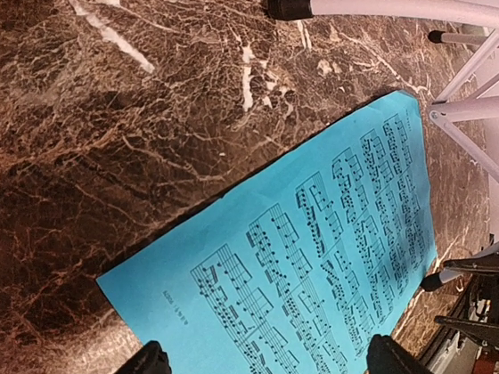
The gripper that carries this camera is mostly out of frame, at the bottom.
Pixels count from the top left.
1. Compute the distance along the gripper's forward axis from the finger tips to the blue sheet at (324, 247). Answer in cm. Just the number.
10.3
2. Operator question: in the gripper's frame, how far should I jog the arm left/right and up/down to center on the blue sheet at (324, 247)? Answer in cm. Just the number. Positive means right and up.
[3.7, -2.4]
